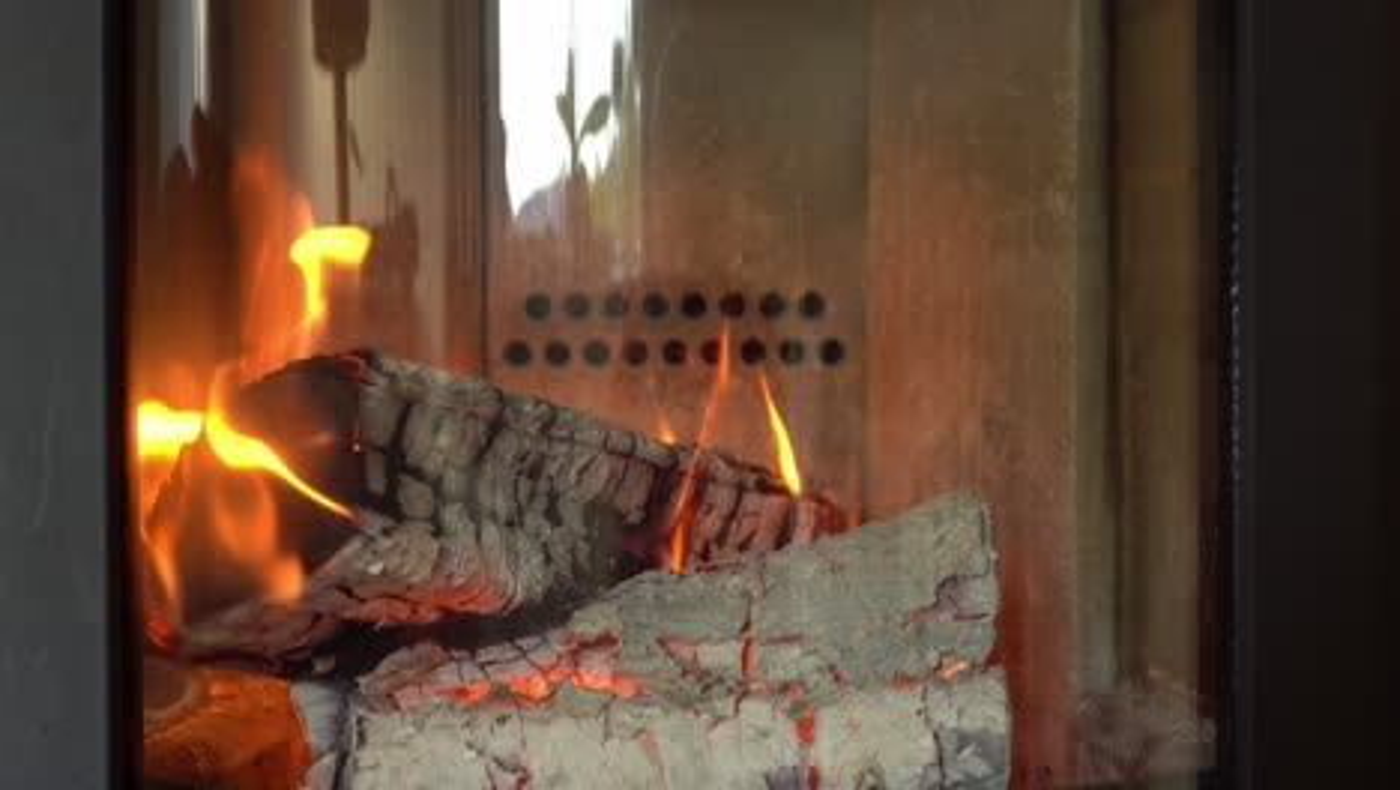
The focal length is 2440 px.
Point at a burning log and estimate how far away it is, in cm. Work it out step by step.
Location: (450, 504)
Opposite edges: (151, 522), (839, 510)
Apparent size = sqrt((839 - 151)**2 + (522 - 510)**2) = 688 px
Actual size ~ 24.5 cm
Depth = focal length * actual size / apparent size = 2440 * 24.5 / 688 = 86.9 cm
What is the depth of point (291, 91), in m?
0.87
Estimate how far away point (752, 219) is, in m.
0.92
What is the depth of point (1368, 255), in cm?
89.0
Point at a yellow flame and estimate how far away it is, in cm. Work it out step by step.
Location: (698, 453)
Opposite edges: (671, 570), (728, 321)
Apparent size = sqrt((728 - 671)**2 + (570 - 321)**2) = 255 px
Actual size ~ 9.3 cm
Depth = focal length * actual size / apparent size = 2440 * 9.3 / 255 = 89.0 cm
